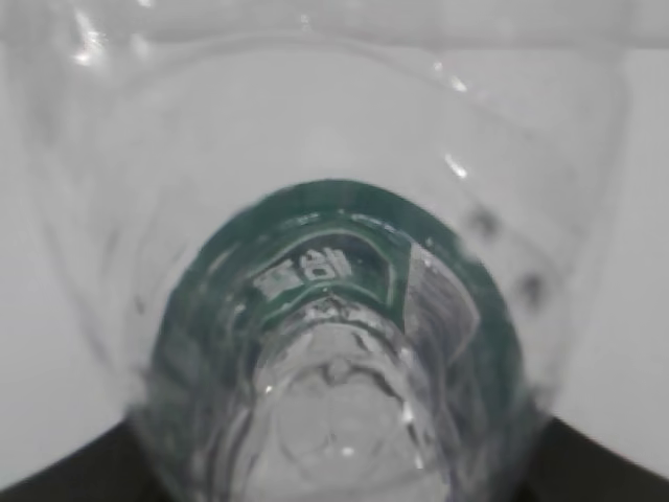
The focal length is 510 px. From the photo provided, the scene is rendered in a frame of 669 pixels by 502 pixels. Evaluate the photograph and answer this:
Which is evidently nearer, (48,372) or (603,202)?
(48,372)

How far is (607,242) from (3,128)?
45.1 cm

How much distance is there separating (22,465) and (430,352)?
21.8 centimetres

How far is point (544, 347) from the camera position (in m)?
0.254

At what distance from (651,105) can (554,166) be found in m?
0.110

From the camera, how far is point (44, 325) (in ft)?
0.932

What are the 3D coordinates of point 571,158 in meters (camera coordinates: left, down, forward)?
(-0.159, -0.050, 0.350)

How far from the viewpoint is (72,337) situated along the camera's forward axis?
27.8cm

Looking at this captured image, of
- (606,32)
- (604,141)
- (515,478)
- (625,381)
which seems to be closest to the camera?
(515,478)

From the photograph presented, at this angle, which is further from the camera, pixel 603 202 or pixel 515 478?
pixel 603 202

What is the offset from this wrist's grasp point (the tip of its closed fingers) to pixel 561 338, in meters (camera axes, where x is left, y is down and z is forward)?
(-0.113, 0.028, 0.137)

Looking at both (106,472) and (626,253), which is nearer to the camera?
(106,472)

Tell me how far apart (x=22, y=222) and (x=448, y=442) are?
0.338 metres

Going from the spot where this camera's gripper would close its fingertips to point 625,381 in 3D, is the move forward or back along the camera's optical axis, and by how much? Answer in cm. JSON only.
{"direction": "forward", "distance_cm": 11.8}

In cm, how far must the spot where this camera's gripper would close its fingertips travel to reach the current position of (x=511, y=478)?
6.2

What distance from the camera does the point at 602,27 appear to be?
443mm

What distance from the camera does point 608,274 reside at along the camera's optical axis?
0.282 metres

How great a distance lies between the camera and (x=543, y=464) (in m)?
0.065

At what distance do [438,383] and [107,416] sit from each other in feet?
0.664

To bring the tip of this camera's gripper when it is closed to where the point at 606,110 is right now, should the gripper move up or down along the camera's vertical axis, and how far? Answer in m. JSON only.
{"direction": "up", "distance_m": 0.116}

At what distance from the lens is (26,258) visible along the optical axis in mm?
318

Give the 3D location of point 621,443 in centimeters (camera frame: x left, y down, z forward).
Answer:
(-12.1, 9.0, 22.1)

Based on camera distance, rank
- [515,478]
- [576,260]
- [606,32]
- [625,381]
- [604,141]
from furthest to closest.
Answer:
[606,32], [604,141], [576,260], [625,381], [515,478]

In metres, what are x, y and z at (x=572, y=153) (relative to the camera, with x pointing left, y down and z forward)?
(-0.161, -0.054, 0.353)

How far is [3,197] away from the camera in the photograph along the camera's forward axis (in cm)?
36.1

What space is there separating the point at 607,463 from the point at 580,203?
284 mm

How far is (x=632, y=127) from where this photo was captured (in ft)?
1.210
